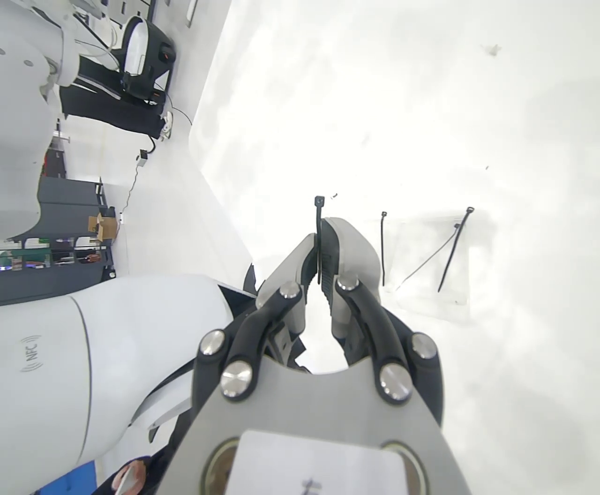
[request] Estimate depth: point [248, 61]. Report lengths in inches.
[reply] 15.7
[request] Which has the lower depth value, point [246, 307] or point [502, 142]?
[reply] point [502, 142]
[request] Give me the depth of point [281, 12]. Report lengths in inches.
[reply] 13.7
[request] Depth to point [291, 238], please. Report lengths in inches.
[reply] 13.6
